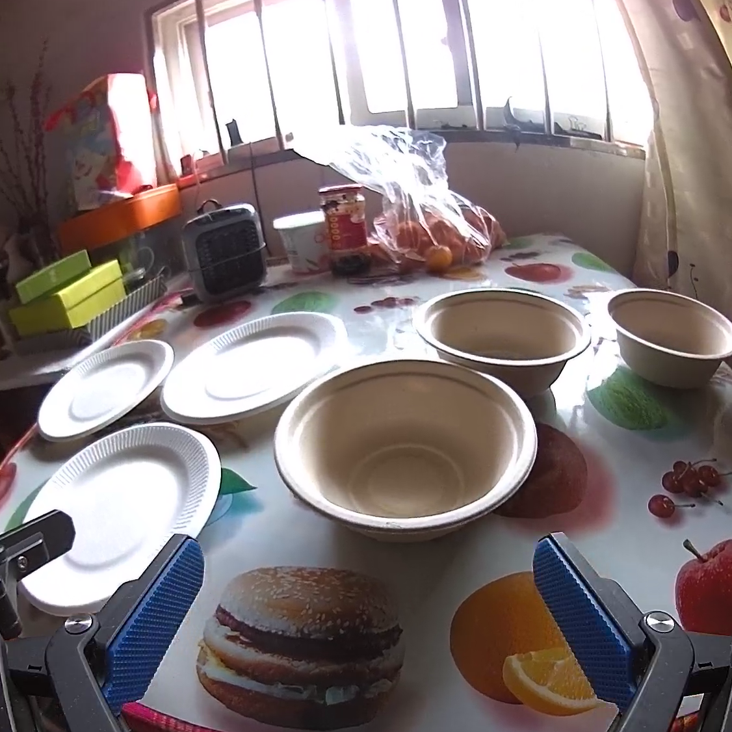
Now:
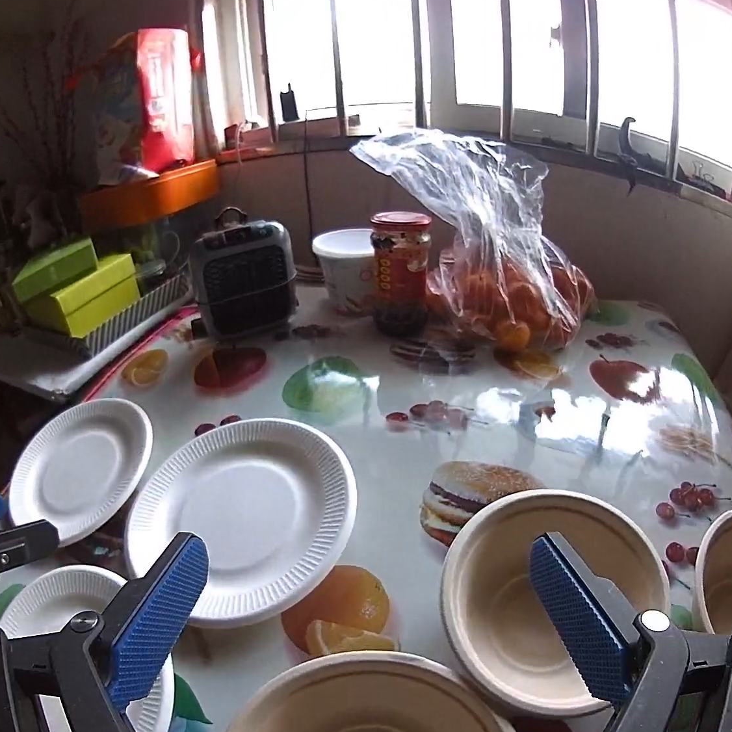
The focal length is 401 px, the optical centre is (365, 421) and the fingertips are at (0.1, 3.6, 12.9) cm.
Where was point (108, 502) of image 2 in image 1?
[141, 392]
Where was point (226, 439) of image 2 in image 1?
[236, 335]
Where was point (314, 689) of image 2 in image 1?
[342, 396]
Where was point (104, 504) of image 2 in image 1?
[137, 394]
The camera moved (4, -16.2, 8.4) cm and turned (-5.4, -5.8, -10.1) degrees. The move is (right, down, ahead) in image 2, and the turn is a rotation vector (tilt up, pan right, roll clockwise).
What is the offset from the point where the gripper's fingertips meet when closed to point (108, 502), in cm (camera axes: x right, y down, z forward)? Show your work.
Match in image 1: (141, 392)
Lens distortion: too large to triangulate
Depth: about 27.5 cm
Right of the camera: about -21.2 cm
Down from the camera: about 6.7 cm
From the fingertips = (right, down, depth) - fingertips = (-21.2, 6.7, 27.5) - (0.1, 3.6, 12.9) = (-21.3, 3.1, 14.6) cm
Between the fingers? no
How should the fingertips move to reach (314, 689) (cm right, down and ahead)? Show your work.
Match in image 1: (342, 396)
Lens distortion: too large to triangulate
Depth: about 15.4 cm
Right of the camera: about -2.4 cm
Down from the camera: about 12.4 cm
From the fingertips = (right, down, depth) - fingertips = (-2.4, 12.4, 15.4) - (0.1, 3.6, 12.9) = (-2.5, 8.8, 2.5) cm
Between the fingers? no
